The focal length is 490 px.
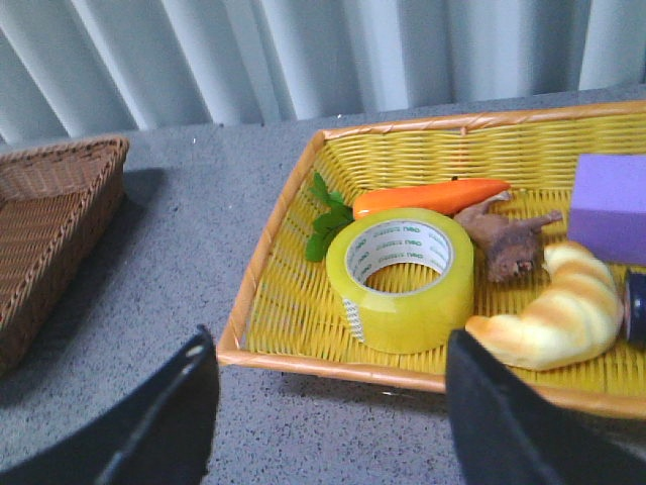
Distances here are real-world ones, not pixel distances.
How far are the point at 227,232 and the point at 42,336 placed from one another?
19.9 centimetres

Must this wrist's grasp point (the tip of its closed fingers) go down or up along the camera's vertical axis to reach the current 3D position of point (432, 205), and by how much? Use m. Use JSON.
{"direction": "up", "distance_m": 0.055}

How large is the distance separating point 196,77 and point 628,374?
0.622 m

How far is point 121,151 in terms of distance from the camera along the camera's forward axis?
57.4 centimetres

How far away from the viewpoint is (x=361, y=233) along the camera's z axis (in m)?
0.398

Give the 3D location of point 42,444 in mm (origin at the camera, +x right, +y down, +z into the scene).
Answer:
(-222, 165, 388)

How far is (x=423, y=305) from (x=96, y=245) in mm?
397

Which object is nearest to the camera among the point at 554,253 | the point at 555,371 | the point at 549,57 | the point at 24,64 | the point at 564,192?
the point at 555,371

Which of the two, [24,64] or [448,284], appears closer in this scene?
[448,284]

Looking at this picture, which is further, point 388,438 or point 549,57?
point 549,57

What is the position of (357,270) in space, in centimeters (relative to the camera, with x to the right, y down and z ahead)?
(2.5, 3.1, 39.9)

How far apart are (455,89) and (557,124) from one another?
0.246 meters

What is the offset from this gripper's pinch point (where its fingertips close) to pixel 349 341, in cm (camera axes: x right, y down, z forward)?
(1.7, 5.3, 26.8)

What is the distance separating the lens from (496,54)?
1.977 ft

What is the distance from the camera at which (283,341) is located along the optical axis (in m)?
0.371

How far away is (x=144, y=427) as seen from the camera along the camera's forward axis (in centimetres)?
7.6

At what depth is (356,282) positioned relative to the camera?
1.182ft

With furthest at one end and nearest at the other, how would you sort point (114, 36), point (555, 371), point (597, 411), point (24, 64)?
1. point (24, 64)
2. point (114, 36)
3. point (555, 371)
4. point (597, 411)

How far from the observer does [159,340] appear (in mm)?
439

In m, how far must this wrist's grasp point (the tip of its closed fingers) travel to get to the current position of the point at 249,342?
0.240

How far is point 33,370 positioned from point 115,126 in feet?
1.596

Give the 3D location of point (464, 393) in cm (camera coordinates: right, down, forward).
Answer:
(2.8, 3.3, 10.2)

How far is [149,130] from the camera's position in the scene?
0.756 metres

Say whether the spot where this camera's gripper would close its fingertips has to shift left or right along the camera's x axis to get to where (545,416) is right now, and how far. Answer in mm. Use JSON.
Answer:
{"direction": "right", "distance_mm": 33}

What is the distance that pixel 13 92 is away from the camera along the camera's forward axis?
796 millimetres

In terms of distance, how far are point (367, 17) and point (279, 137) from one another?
0.184 metres
